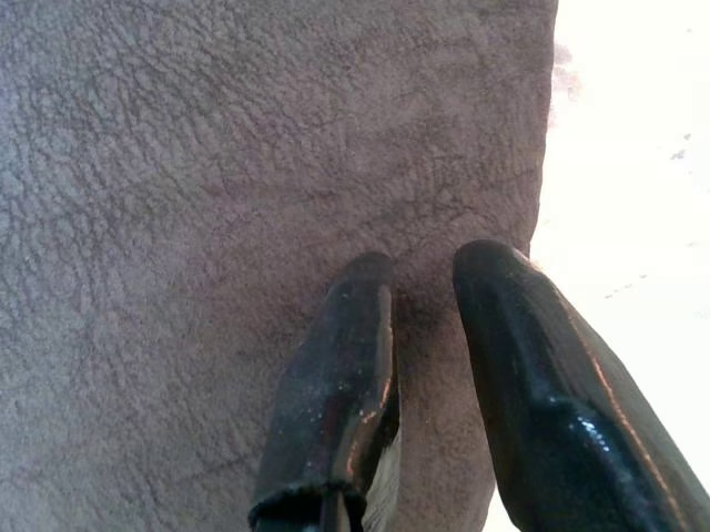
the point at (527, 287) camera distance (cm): 7.1
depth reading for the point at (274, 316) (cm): 10.3
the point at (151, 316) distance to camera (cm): 10.1
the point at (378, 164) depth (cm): 11.3
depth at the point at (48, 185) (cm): 10.1
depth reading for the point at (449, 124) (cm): 11.9
